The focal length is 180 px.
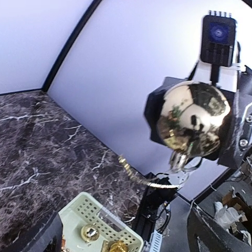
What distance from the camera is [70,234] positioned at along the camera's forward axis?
375 millimetres

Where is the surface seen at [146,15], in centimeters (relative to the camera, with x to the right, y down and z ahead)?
(9.4, -49.4, 70.5)

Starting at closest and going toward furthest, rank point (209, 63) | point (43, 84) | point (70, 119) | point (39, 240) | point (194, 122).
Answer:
point (39, 240), point (194, 122), point (209, 63), point (70, 119), point (43, 84)

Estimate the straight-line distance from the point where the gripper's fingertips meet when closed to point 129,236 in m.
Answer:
0.389

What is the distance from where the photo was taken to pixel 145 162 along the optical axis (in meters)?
0.879

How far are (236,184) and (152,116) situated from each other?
14.652 feet

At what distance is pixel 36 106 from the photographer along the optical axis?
72.0cm

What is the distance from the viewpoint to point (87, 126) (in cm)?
92.2

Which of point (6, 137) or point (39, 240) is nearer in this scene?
point (39, 240)

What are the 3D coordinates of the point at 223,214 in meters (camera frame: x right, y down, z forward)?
(0.499, 0.448, 0.756)

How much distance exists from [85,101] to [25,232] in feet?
2.252

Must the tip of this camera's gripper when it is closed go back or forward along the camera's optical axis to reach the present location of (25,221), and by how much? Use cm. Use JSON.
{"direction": "forward", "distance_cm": 24.1}

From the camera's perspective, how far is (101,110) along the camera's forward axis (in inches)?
34.57

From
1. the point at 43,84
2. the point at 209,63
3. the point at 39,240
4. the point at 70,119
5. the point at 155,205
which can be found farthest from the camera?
the point at 43,84

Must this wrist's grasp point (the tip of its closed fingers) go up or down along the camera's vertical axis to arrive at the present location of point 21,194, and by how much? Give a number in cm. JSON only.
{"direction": "down", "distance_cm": 12.1}

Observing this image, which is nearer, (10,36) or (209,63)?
(209,63)

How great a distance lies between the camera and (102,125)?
894 mm

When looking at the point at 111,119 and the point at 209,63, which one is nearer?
the point at 209,63

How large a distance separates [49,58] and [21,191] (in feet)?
2.173

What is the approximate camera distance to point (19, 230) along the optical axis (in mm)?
306

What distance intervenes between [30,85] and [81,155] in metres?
0.466

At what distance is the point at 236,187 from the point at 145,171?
12.260 ft

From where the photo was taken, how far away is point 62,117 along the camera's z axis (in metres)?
0.782

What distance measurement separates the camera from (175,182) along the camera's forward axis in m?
0.584

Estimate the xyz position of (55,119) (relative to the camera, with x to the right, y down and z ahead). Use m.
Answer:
(-0.305, -0.029, 0.738)

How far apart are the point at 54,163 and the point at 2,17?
0.521m

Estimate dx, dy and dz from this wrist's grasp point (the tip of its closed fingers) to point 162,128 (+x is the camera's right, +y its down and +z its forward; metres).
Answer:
(0.022, -0.053, 0.018)
